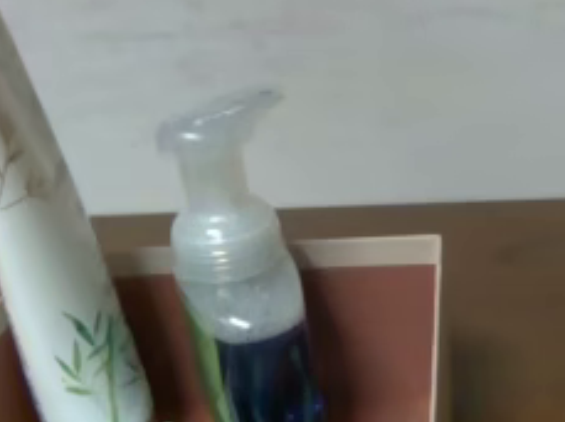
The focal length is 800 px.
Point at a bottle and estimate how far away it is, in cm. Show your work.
Pixel: (235, 267)
Edges: (181, 289), (296, 273)
Apparent size = √((296 - 181)² + (289 - 273)²) = 116 px
True size ≈ 4.3 cm
Distance = focal length · true size / apparent size = 800 · 4.3 / 116 = 29.7 cm
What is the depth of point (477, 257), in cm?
53.5
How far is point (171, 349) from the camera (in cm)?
38.7
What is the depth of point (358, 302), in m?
0.36
